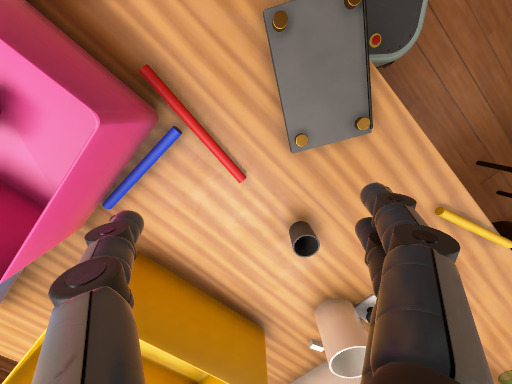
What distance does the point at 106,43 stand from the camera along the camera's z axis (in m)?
0.267

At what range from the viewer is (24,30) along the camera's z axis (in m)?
0.191

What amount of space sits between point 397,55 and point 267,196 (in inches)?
37.73

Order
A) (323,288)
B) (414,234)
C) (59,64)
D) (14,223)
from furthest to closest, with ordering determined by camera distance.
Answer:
1. (323,288)
2. (14,223)
3. (59,64)
4. (414,234)

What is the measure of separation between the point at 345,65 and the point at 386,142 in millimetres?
134

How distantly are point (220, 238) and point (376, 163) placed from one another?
296 millimetres

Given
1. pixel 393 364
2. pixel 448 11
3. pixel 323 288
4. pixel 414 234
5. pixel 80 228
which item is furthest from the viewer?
pixel 448 11

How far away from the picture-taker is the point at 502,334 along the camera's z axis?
494mm

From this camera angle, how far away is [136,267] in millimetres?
356

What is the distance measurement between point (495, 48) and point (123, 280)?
1.822 metres

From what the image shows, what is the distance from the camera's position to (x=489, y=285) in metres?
0.435

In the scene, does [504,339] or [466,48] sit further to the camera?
[466,48]

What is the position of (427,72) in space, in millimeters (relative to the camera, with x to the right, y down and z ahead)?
(928, -646, 1112)

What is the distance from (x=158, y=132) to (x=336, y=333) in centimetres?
45.8

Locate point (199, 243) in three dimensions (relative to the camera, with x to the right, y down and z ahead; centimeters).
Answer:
(-10.5, 9.6, 38.2)

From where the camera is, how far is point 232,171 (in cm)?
31.7

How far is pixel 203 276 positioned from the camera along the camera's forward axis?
1.349 feet

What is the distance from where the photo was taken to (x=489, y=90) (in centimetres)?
115.0

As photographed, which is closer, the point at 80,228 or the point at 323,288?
the point at 80,228

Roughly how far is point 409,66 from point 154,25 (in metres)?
1.348

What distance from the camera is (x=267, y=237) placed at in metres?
0.380

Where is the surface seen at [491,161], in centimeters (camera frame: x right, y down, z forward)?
(149.2, -19.3, 130.2)

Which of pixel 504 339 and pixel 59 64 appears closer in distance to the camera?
pixel 59 64
